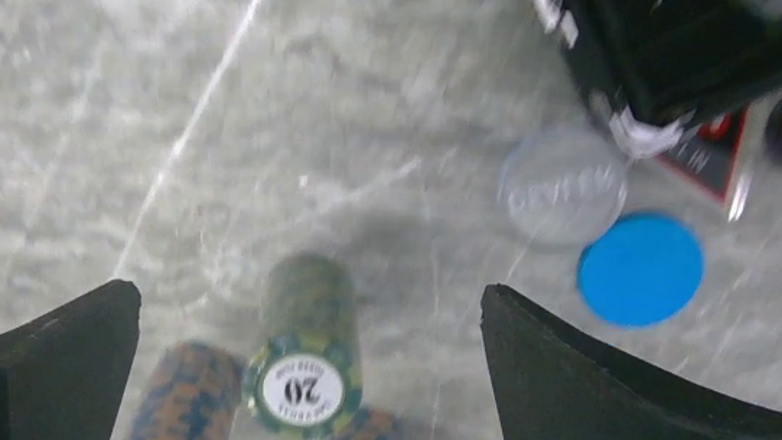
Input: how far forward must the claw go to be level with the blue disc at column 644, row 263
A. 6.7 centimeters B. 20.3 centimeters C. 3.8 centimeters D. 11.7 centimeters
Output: A. 6.7 centimeters
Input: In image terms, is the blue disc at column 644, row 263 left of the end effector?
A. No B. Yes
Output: A. No
